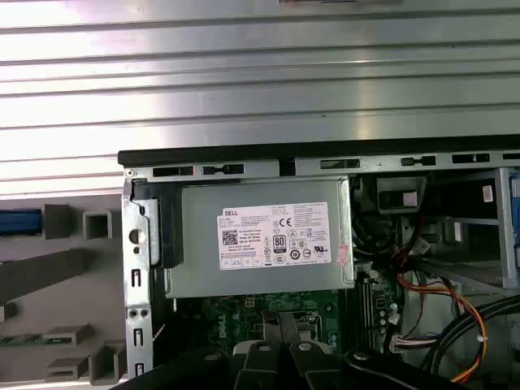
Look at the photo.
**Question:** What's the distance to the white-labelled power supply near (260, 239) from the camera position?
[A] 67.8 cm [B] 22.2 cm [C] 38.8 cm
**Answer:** B

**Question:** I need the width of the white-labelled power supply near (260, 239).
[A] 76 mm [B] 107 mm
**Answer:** A

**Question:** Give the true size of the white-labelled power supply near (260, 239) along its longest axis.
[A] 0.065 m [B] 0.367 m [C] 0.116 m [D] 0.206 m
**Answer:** C

